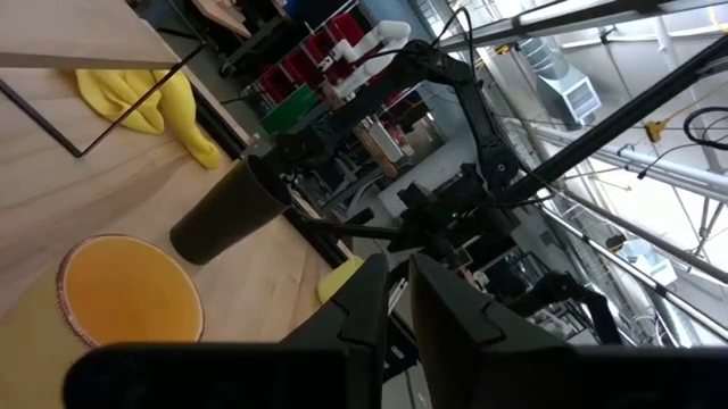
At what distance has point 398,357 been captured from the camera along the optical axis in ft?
2.761

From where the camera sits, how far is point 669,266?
3472 millimetres

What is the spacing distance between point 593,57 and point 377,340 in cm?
380.0

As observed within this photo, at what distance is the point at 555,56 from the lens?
3.283 m

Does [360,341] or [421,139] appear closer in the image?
[360,341]

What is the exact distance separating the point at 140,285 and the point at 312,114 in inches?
121.12

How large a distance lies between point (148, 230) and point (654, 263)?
14.606ft

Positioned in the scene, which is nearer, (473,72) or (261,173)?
(261,173)

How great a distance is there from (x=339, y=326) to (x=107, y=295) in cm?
22.4

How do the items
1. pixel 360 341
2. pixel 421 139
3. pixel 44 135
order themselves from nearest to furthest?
1. pixel 360 341
2. pixel 44 135
3. pixel 421 139

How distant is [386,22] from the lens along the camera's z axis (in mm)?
2157

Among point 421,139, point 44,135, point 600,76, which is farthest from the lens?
point 421,139

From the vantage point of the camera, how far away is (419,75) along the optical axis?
657mm

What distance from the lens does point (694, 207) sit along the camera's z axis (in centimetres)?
278.3

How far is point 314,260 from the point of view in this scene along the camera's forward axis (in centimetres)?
74.5

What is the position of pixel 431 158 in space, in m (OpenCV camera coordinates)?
(0.757, -0.573, 4.271)

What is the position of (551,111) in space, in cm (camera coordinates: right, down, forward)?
(184.4, -95.9, 365.3)

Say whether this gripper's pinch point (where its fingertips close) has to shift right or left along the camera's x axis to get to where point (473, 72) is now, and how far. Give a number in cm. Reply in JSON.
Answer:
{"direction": "right", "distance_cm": 18.5}

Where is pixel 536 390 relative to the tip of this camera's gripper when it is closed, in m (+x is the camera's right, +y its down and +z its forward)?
(0.009, 0.002, -0.068)

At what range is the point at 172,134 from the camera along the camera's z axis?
1.858 feet

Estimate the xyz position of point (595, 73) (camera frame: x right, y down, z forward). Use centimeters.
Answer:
(198.9, -117.0, 316.6)

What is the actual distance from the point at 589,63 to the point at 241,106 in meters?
3.108

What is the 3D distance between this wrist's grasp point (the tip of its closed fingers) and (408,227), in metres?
0.582

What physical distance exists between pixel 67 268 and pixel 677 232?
4.053 meters

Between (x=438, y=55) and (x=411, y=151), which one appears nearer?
(x=438, y=55)

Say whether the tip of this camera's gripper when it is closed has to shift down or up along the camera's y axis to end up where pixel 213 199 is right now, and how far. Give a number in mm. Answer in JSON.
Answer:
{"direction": "up", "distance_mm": 28}

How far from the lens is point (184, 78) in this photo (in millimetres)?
563
